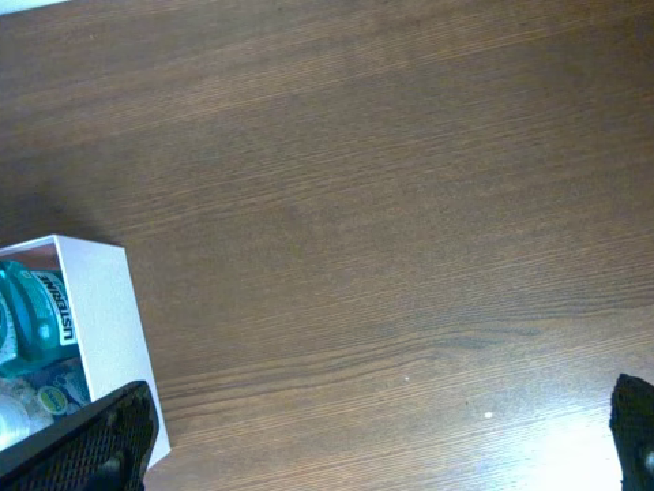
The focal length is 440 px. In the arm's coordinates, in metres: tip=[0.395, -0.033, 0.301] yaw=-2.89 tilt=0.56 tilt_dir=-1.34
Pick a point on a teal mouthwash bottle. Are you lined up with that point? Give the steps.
Teal mouthwash bottle: pixel (4, 318)
Where the gripper would land: (366, 327)
Gap right in the picture ≈ -0.228 m
Gap up in the picture ≈ 0.011 m
Picture right, in the arm's axes = (cos(yaw), sin(yaw)) = (cos(-2.89), sin(-2.89)) = (-0.969, -0.249)
Picture up, in the arm's axes = (-sin(yaw), cos(yaw)) = (0.249, -0.969)
Move = gap right · picture right + gap up · picture up = -0.228 · (-0.969, -0.249) + 0.011 · (0.249, -0.969) = (0.224, 0.046) m
Goal = tip + move = (0.395, -0.033) + (0.224, 0.046) = (0.619, 0.013) m
Length of the move = √(0.224² + 0.046²) = 0.229 m
Lined up (within 0.02 m)? 0.229 ≥ 0.02, so no
